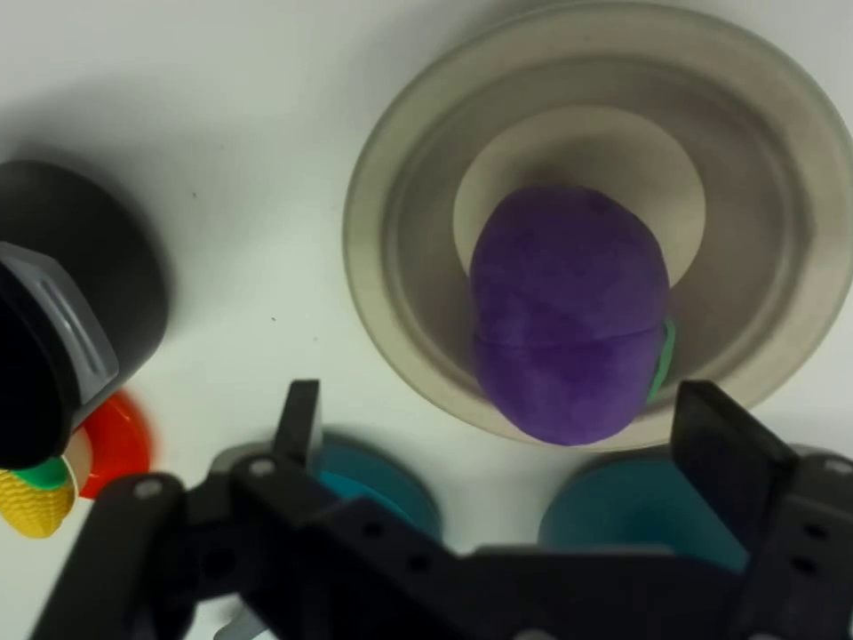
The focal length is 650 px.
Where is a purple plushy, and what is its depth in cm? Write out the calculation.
Location: (569, 285)
Endpoints: (569, 187), (569, 444)
Size in the image = 444 - 187 = 257 px
True size ≈ 8.1 cm
Depth = focal length × true size / size in the image = 650 × 8.1 / 257 = 20.5 cm
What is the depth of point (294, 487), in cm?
11.0
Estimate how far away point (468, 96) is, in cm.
19.9
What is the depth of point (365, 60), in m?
0.233
